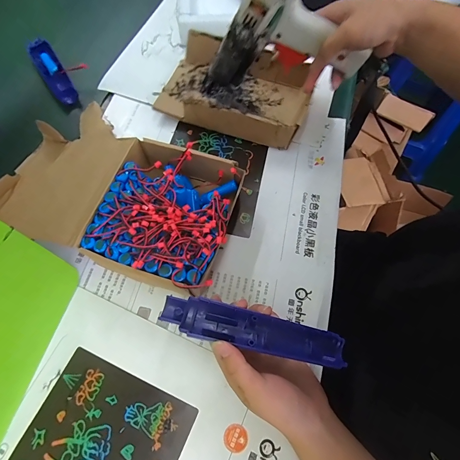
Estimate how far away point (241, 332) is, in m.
0.27
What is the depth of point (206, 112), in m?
0.43
